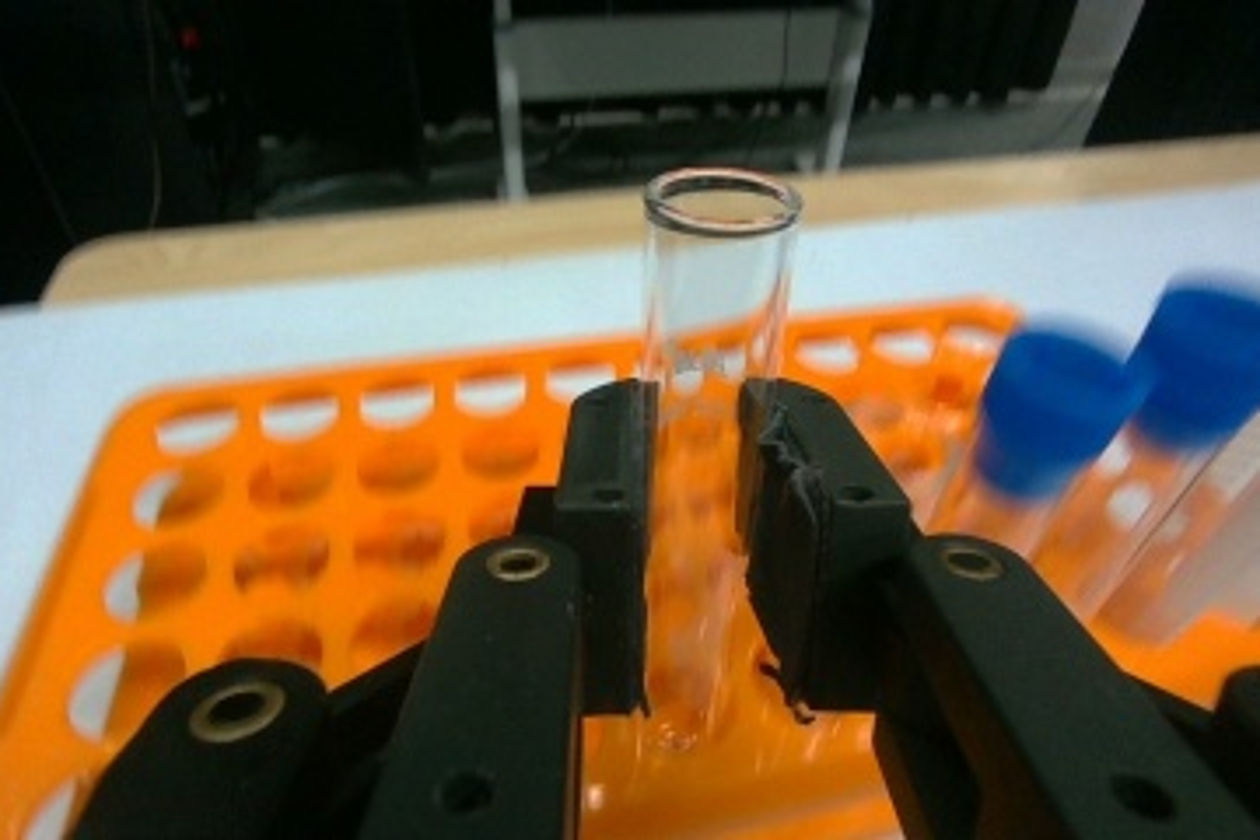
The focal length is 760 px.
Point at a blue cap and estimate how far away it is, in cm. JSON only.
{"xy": [1223, 344], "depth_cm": 8.9}
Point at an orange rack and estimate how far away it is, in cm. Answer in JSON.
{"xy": [288, 498], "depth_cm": 16.5}
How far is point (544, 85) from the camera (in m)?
1.560
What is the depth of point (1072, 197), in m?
0.442
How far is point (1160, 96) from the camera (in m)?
1.260
